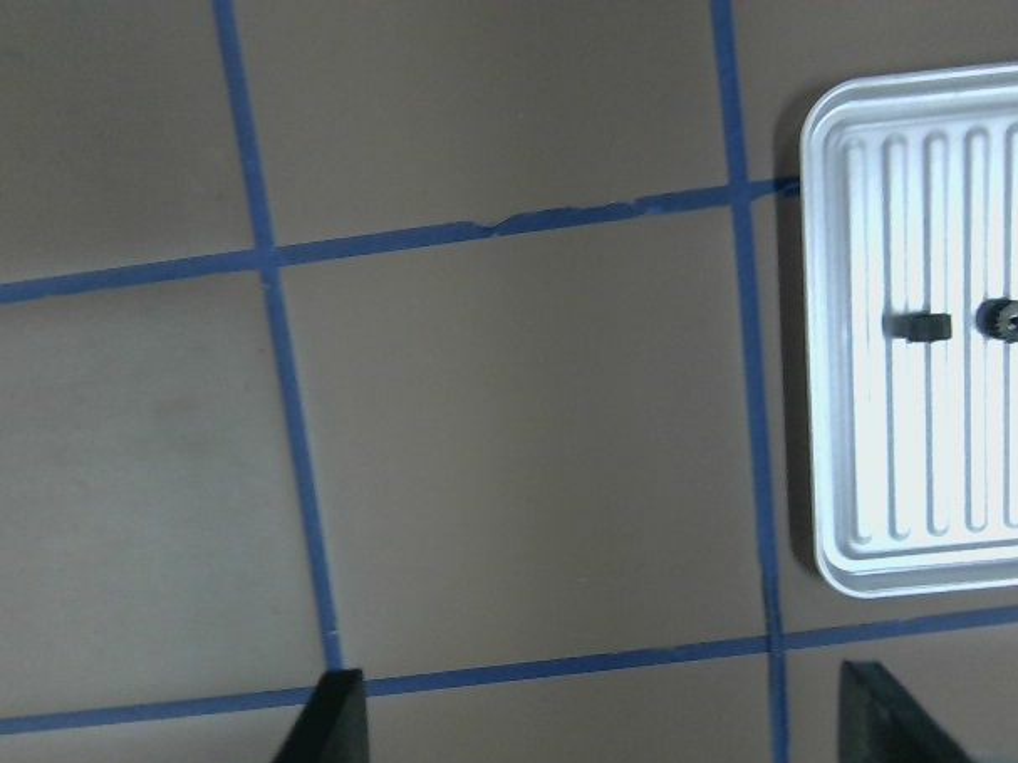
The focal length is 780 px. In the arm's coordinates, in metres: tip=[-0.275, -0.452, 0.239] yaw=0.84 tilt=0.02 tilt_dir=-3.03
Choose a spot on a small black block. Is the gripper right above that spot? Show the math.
Small black block: pixel (919, 322)
Going straight down, the gripper lands at: (572, 465)
Error right in the picture ≈ 0.172 m
Error up in the picture ≈ 0.071 m
Picture right, in the arm's axes = (cos(yaw), sin(yaw)) = (cos(0.84), sin(0.84)) = (0.667, 0.745)
Picture up, in the arm's axes = (-sin(yaw), cos(yaw)) = (-0.745, 0.667)
Move = error right * picture right + error up * picture up = 0.172 * (0.667, 0.745) + 0.071 * (-0.745, 0.667) = (0.062, 0.175) m
Goal = tip + move = (-0.275, -0.452) + (0.062, 0.175) = (-0.213, -0.277) m
Distance to move = sqrt(0.062^2 + 0.175^2) = 0.186 m
Lined up (within 0.02 m)? 0.186 >= 0.02, so no
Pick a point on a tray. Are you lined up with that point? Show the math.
Tray: pixel (871, 488)
Going straight down, the gripper lands at: (572, 465)
Error right in the picture ≈ 0.157 m
Error up in the picture ≈ -0.015 m
Picture right, in the arm's axes = (cos(yaw), sin(yaw)) = (cos(0.84), sin(0.84)) = (0.667, 0.745)
Picture up, in the arm's axes = (-sin(yaw), cos(yaw)) = (-0.745, 0.667)
Move = error right * picture right + error up * picture up = 0.157 * (0.667, 0.745) + (-0.015) * (-0.745, 0.667) = (0.116, 0.107) m
Goal = tip + move = (-0.275, -0.452) + (0.116, 0.107) = (-0.159, -0.345) m
Distance to move = sqrt(0.116^2 + 0.107^2) = 0.158 m
Lined up (within 0.02 m)? 0.158 >= 0.02, so no
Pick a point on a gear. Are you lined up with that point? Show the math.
Gear: pixel (1007, 316)
Going straight down, the gripper lands at: (572, 465)
Error right in the picture ≈ 0.216 m
Error up in the picture ≈ 0.074 m
Picture right, in the arm's axes = (cos(yaw), sin(yaw)) = (cos(0.84), sin(0.84)) = (0.667, 0.745)
Picture up, in the arm's axes = (-sin(yaw), cos(yaw)) = (-0.745, 0.667)
Move = error right * picture right + error up * picture up = 0.216 * (0.667, 0.745) + 0.074 * (-0.745, 0.667) = (0.089, 0.210) m
Goal = tip + move = (-0.275, -0.452) + (0.089, 0.210) = (-0.186, -0.242) m
Distance to move = sqrt(0.089^2 + 0.210^2) = 0.228 m
Lined up (within 0.02 m)? 0.228 >= 0.02, so no
